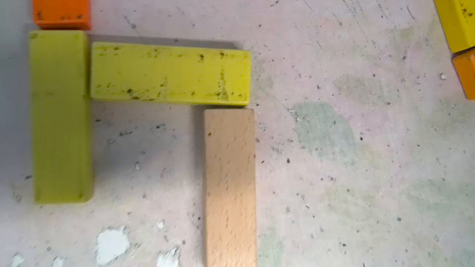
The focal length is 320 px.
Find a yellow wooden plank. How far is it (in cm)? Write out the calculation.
Location: (59, 49)
Edge pixels: (31, 117), (90, 115)
Span in the image = sqrt((90 - 31)^2 + (117 - 115)^2) = 59 px
Physical span ≈ 3.0 cm
Depth = focal length * physical span / span in the image = 320 * 3.0 / 59 = 16.3 cm
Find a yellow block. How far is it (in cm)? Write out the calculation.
Location: (151, 73)
Edge pixels: (91, 70), (250, 77)
Span in the image = sqrt((250 - 91)^2 + (77 - 70)^2) = 159 px
Physical span ≈ 8.8 cm
Depth = focal length * physical span / span in the image = 320 * 8.8 / 159 = 17.7 cm
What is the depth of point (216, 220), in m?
0.178
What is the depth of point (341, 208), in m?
0.198
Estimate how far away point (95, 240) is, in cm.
18.5
